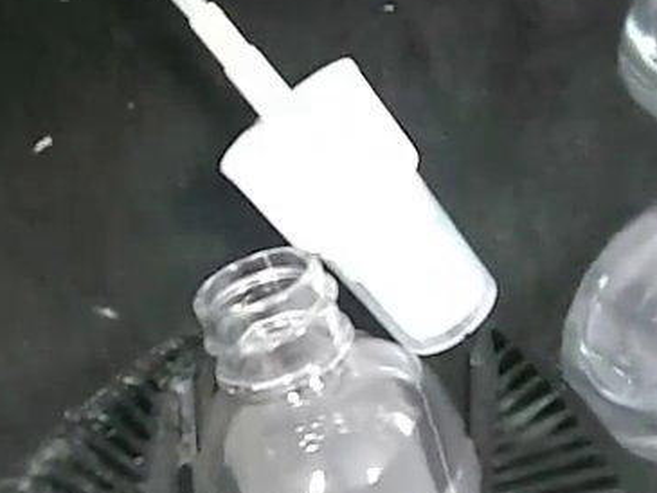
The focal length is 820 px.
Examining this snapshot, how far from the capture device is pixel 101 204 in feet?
0.403

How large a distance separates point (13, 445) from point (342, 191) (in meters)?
0.073

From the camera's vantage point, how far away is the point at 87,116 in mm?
118

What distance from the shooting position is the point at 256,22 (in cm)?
11.7

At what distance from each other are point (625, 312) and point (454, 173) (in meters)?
0.039

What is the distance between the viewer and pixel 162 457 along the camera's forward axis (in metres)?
0.106

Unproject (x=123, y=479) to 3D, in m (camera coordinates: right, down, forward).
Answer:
(-0.025, 0.029, 0.100)

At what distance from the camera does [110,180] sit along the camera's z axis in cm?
12.2

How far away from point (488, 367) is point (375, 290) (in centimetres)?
2.0

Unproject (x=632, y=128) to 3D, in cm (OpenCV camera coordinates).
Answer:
(4.9, -1.9, 13.3)

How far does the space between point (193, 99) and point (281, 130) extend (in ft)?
0.075

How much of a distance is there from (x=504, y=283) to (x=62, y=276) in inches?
2.85

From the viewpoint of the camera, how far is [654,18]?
127mm

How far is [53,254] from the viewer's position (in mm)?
124

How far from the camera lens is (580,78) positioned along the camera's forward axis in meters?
0.129

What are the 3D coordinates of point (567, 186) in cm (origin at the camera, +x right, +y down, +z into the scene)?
(3.9, -1.0, 13.5)

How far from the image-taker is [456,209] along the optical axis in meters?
0.133

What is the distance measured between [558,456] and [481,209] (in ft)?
0.153
